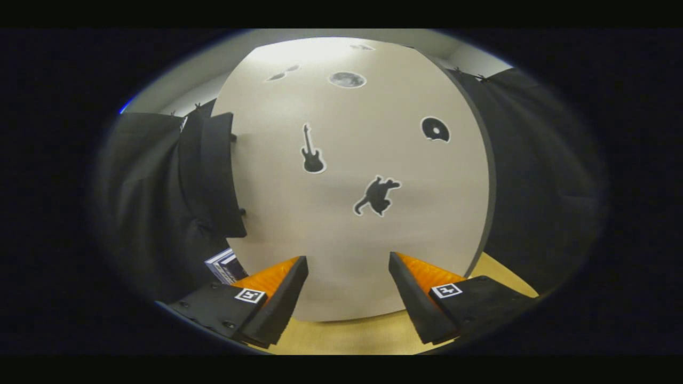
Operator: Depth of the small blue-and-white box seen at (224, 265) from the viewer?
a) 68.3 centimetres b) 36.4 centimetres c) 128.0 centimetres
Robot: b
Operator: As seen in the photo, which lies farther from the camera: the point at (231, 255) or the point at (260, 288)?
a) the point at (231, 255) b) the point at (260, 288)
Robot: a
Operator: What distance separates the point at (221, 266) from the camera?
a) 149.2 centimetres b) 303.9 centimetres c) 73.3 centimetres d) 36.0 centimetres
Robot: d
Operator: Taking depth into account, what's the distance between the small blue-and-white box seen at (224, 265) and the point at (260, 288)?
a) 66.5 centimetres b) 168.0 centimetres c) 105.7 centimetres d) 41.8 centimetres
Robot: d
Operator: I'm wondering how far the point at (221, 266) is from the point at (231, 255).
a) 7.2 centimetres b) 15.3 centimetres c) 32.5 centimetres
Robot: a
